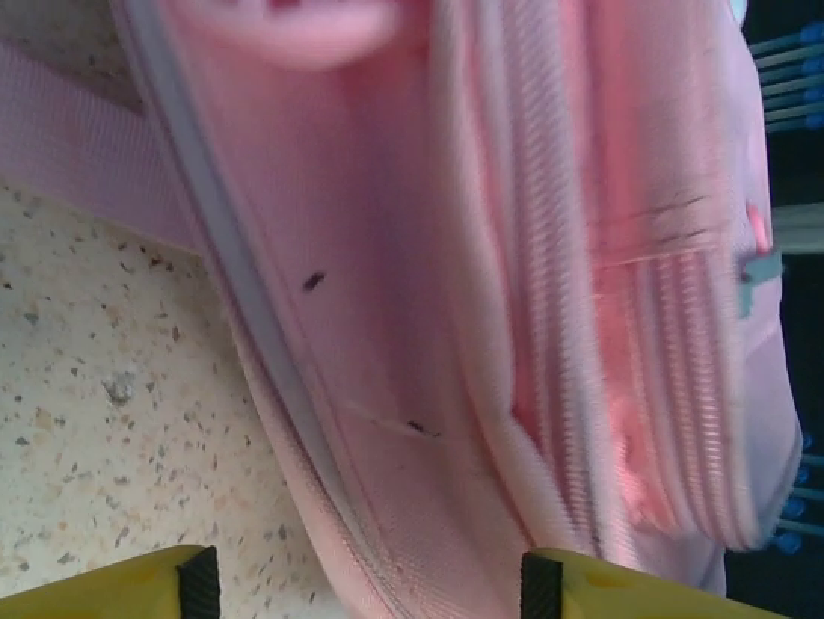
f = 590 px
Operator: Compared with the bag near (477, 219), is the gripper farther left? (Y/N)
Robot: Y
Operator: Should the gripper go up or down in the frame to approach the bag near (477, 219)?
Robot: up
